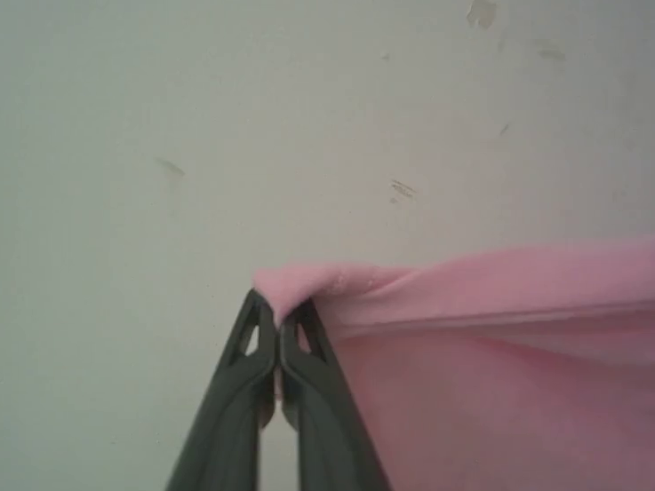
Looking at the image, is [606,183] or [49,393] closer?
[49,393]

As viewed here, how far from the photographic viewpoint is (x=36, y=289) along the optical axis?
272 millimetres

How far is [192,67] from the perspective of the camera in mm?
286

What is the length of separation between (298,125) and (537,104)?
0.15 meters

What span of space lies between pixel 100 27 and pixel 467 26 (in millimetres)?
240

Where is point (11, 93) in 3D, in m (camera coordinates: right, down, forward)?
(-0.214, -0.103, 0.273)

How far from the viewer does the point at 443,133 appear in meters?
0.29

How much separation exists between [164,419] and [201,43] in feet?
0.78

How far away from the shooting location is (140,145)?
0.939 ft

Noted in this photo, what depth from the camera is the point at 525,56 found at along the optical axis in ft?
0.89

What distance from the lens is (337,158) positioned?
0.960ft

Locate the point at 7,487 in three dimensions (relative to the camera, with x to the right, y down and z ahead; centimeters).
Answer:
(-16.3, 12.4, 20.9)

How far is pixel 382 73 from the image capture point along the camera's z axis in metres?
0.27

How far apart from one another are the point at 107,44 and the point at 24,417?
0.24 metres

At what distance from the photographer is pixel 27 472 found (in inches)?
8.23

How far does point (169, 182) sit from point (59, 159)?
7.7cm

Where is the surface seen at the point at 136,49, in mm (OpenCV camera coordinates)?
(-130, -134, 282)

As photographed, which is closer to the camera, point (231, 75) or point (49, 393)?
point (49, 393)

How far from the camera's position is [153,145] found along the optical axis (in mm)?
287

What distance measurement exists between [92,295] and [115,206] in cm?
6.1
